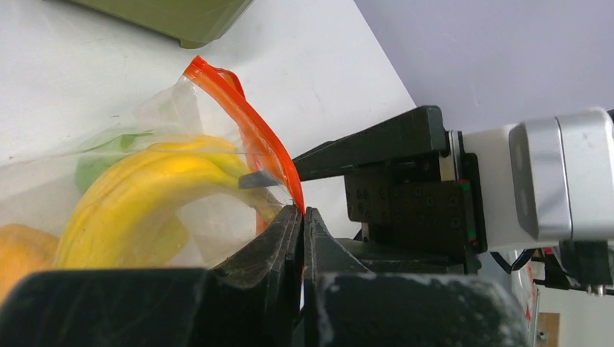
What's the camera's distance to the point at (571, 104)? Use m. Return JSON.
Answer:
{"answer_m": 0.645}
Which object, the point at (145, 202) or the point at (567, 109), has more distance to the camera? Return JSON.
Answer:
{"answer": "point at (567, 109)"}
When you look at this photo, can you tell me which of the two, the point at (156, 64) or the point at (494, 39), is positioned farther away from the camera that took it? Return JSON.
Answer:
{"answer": "point at (494, 39)"}
